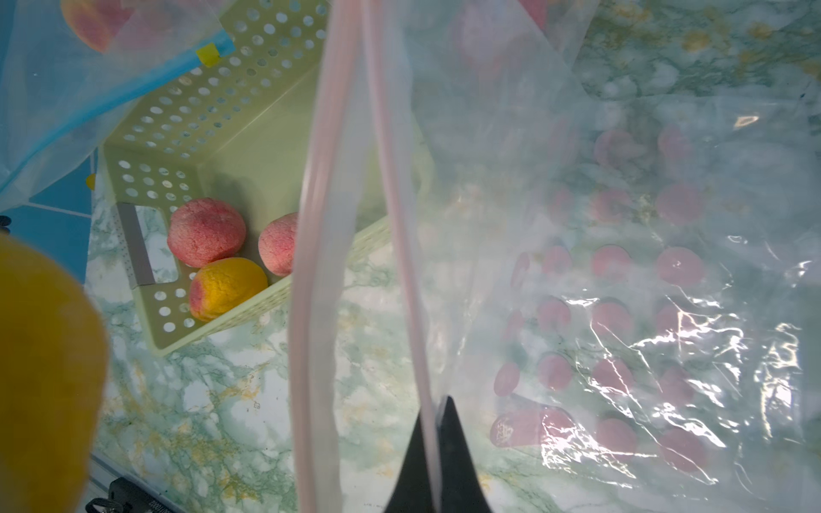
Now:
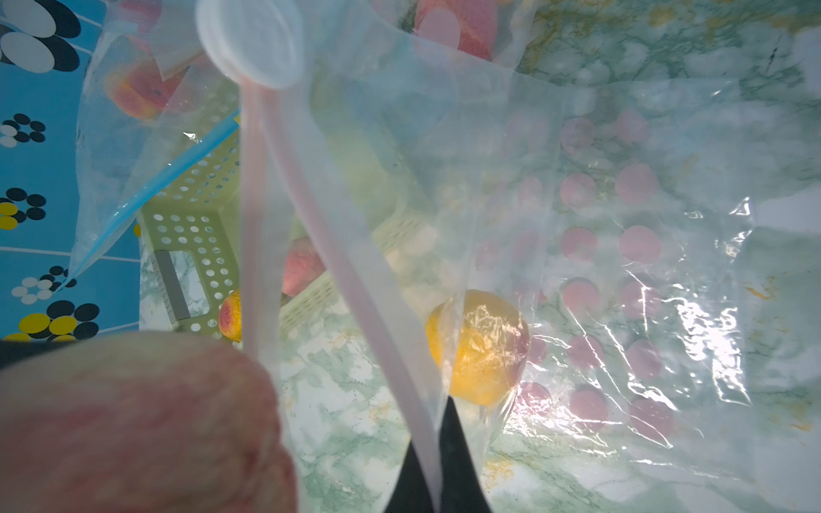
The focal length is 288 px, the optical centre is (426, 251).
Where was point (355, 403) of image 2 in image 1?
[330, 401]
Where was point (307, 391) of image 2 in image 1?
[275, 383]
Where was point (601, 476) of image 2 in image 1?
[578, 499]
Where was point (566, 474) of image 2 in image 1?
[543, 494]
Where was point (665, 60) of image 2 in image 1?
[694, 87]
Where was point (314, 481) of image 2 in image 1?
[274, 478]
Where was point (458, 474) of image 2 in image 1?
on the gripper
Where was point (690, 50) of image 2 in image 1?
[720, 82]
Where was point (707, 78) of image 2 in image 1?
[733, 113]
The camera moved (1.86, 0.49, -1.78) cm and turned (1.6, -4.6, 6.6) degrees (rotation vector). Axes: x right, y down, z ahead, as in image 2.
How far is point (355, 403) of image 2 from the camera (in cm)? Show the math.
Match in image 1: (330, 401)
Lens distortion: small, but non-square pixels can throw off triangulation
Depth ≈ 31.0 cm
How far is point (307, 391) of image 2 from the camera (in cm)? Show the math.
Match in image 1: (275, 383)
Lens distortion: small
Without the rotation = (275, 383) rotated by (-1.6, 4.6, -6.6) degrees = (317, 403)
Shift in y = 403 - 391 = 12 px
Pixels from centre = 403 - 251 = 152 px
Depth = (focal length * move down - pixels from centre * move ahead) / shift = (288 * 0.49 - 152 * (-1.78)) / 12 = (141.12 - (-270.56)) / 12 = 411.68 / 12 = 34.3 cm
